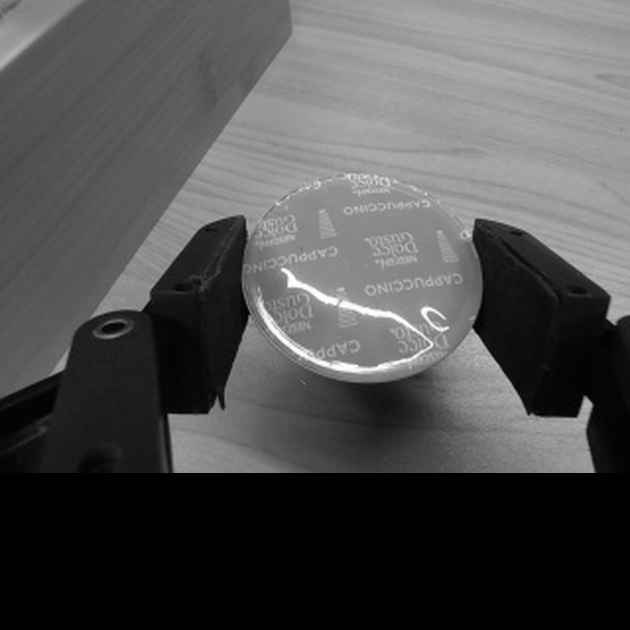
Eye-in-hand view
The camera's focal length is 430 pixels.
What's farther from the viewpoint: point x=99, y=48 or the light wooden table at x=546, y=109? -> The light wooden table at x=546, y=109
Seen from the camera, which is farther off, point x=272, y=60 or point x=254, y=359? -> Point x=272, y=60
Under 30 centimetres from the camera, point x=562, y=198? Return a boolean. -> True
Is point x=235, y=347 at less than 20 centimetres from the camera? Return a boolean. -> True
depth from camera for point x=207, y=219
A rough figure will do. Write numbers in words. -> Sixteen centimetres
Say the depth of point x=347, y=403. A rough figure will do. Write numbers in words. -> Twelve centimetres
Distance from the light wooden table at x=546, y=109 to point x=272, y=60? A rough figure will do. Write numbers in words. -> Twelve centimetres
